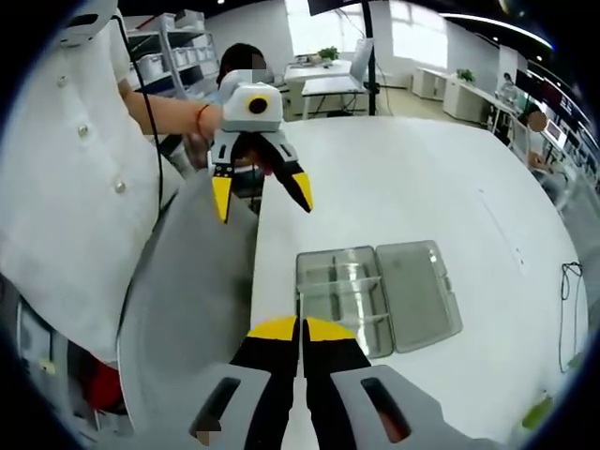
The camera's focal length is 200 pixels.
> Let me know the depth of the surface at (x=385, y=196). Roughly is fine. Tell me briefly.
Depth: 40 centimeters.
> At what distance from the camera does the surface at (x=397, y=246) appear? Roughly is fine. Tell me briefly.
The camera is 28 centimeters from the surface at (x=397, y=246).
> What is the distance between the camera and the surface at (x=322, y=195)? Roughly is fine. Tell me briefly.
Roughly 42 centimeters from the viewpoint.
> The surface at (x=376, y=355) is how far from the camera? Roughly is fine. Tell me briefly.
About 20 centimeters.
